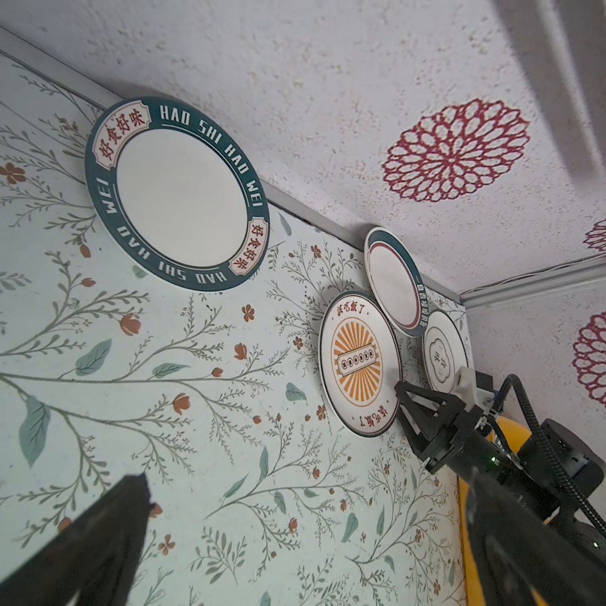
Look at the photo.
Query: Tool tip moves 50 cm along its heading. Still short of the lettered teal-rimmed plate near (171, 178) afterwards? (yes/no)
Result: No
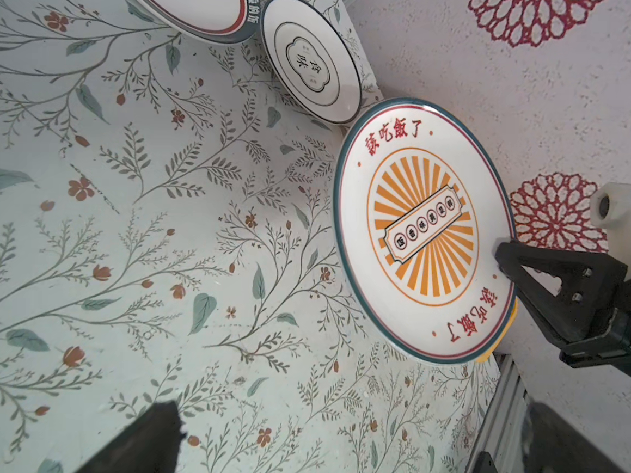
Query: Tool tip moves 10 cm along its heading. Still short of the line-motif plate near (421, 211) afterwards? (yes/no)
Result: Yes
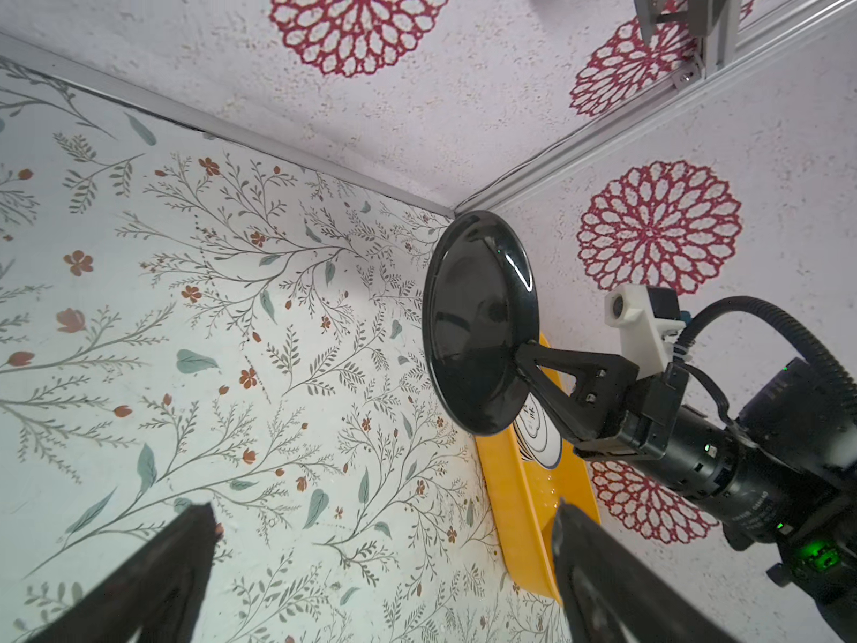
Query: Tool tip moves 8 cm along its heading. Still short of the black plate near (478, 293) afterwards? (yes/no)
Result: Yes
